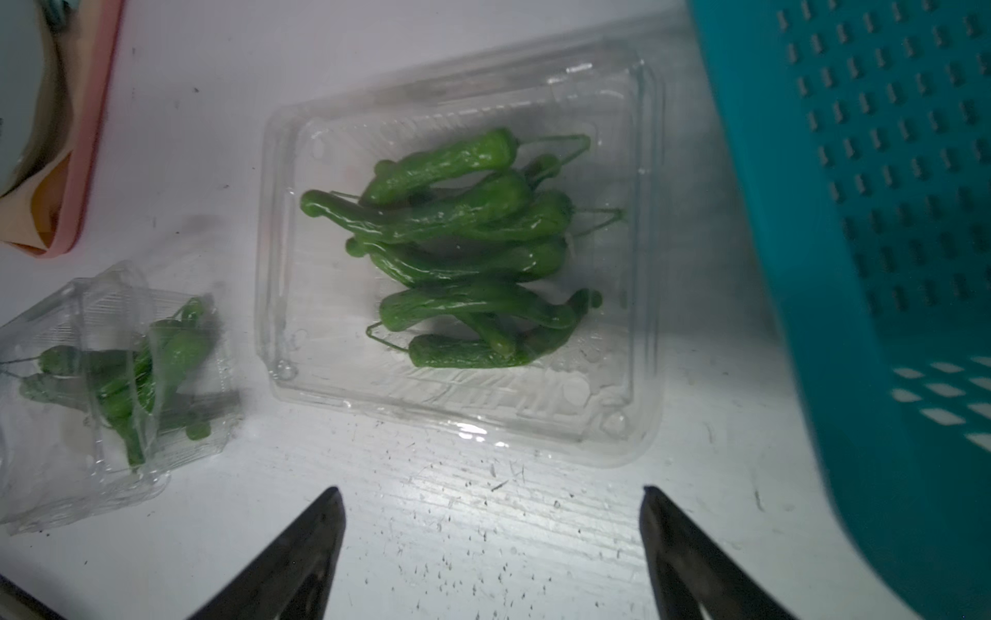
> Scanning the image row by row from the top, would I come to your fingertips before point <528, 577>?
yes
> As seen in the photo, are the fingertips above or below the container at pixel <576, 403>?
below
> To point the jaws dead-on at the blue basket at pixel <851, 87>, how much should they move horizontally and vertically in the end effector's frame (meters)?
0.146 m right, 0.100 m up
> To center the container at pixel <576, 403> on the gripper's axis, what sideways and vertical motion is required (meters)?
0.043 m right, 0.033 m down
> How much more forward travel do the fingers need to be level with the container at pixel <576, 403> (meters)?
0.077 m
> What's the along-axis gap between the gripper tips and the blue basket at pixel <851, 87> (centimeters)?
10.3 cm
